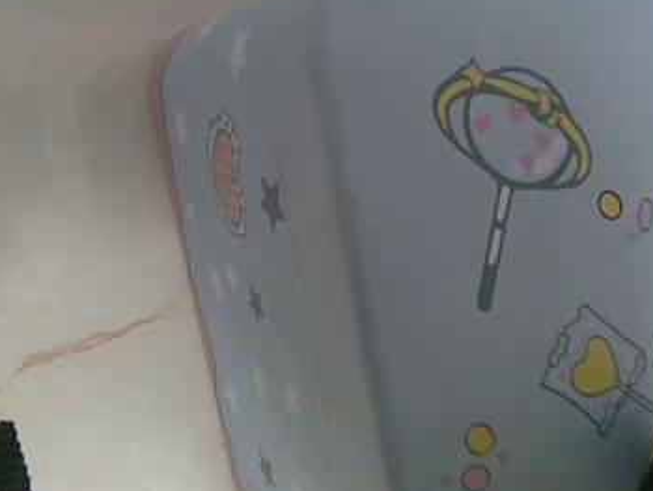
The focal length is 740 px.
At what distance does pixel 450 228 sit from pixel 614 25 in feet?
0.10

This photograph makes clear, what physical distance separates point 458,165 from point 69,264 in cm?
7.6

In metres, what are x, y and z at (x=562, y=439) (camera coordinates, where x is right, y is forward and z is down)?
(0.029, 0.093, 0.024)

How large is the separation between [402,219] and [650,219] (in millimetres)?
37

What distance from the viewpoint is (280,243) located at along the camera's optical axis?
94 millimetres

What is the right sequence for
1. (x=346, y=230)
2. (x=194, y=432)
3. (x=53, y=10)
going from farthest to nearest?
(x=194, y=432) → (x=53, y=10) → (x=346, y=230)

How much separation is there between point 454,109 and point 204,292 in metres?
0.07

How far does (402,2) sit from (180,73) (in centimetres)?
5.3

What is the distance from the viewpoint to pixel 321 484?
0.10 m

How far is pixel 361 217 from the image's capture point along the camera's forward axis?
0.08m

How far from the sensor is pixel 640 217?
9.4cm

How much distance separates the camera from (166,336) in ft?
0.45

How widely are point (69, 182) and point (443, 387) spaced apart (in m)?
0.08

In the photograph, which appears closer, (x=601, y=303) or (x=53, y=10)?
(x=601, y=303)

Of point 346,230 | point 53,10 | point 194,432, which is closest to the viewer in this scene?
point 346,230

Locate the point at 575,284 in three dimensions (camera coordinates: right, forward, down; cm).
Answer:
(3.1, 9.1, 0.5)

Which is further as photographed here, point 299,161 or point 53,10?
point 53,10

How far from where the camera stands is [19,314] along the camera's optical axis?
0.12m

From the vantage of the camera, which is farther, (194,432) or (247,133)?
(194,432)

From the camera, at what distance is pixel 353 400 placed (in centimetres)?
8.6

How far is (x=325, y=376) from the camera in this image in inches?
3.60

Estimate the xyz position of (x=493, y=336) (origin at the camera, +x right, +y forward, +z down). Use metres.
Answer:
(0.019, 0.086, 0.010)

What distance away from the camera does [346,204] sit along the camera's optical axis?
7.7 centimetres
